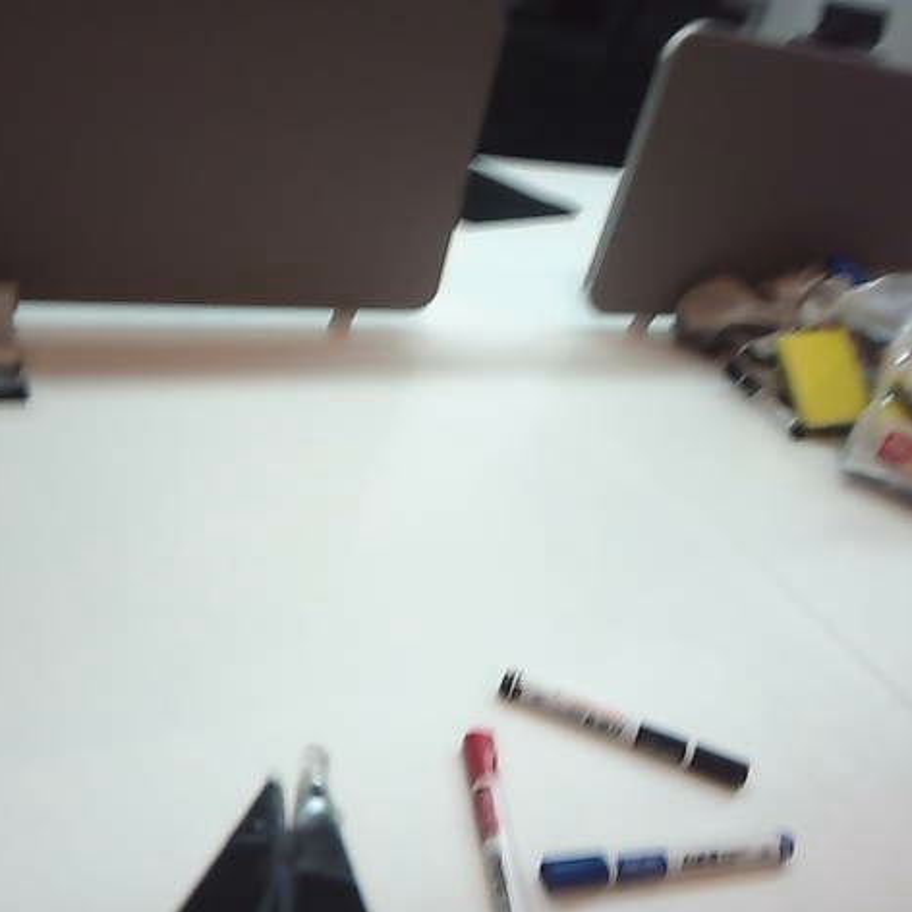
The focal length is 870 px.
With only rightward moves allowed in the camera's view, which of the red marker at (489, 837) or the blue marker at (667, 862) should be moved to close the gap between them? The red marker
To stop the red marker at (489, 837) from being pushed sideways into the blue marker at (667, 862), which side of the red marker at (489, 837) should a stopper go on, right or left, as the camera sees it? Right
